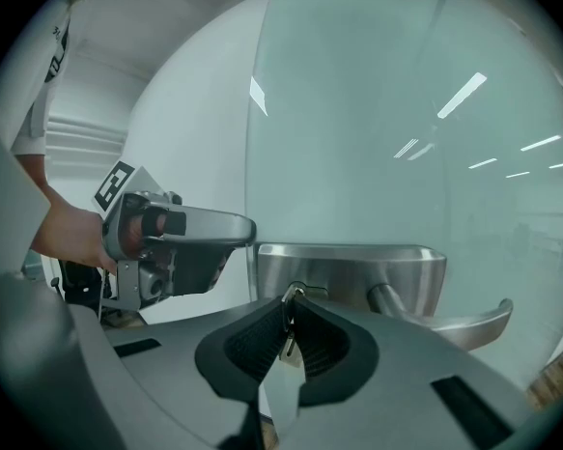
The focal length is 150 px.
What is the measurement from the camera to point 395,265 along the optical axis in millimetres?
99

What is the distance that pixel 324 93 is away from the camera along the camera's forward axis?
12.4cm

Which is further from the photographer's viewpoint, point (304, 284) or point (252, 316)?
point (304, 284)

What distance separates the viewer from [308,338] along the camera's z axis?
0.271 ft

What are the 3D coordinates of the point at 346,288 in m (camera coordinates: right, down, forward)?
(0.055, 0.055, 0.113)

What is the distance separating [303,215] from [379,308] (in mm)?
102

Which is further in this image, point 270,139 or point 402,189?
point 270,139

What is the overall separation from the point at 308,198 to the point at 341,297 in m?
0.096

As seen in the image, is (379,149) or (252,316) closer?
(252,316)

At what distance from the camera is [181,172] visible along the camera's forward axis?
0.224 meters

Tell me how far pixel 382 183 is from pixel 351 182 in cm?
3.0

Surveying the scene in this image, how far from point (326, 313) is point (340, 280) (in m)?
0.049

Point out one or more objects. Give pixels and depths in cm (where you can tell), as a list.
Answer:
- steel lock plate (350,274): 11.2 cm
- lever handle (461,322)
- small metal key (290,344)

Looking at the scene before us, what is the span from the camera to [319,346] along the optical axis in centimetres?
7.1

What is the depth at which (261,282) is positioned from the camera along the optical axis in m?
0.137

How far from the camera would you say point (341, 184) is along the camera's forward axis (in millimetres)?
126

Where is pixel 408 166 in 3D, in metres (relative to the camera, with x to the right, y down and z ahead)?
(0.119, -0.055, 0.104)

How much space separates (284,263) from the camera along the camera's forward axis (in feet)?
0.421
